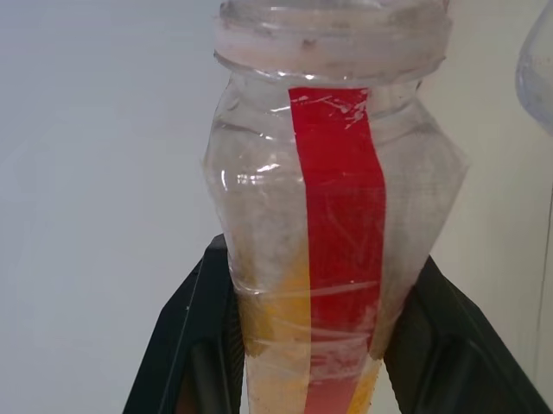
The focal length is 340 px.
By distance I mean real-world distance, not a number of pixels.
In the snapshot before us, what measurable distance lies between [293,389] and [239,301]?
1.01 inches

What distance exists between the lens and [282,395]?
0.254ft

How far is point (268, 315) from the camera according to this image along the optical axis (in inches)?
2.56

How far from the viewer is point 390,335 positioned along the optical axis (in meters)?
0.07

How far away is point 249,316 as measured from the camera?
68 mm

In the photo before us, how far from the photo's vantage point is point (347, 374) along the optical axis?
0.07m

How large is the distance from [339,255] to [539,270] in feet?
0.73

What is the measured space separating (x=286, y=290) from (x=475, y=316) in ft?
0.12

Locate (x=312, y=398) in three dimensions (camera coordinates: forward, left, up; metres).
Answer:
(0.076, -0.008, -0.043)

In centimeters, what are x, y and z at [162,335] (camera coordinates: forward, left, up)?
(6.0, 2.0, -2.2)

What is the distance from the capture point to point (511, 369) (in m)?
0.06

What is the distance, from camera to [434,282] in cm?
6.5

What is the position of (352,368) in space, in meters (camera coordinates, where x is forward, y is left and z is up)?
(0.072, -0.016, -0.034)

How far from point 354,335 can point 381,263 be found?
0.02 meters

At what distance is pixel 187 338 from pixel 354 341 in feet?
0.10

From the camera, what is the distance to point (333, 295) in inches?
2.40

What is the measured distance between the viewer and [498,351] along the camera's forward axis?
2.45 inches
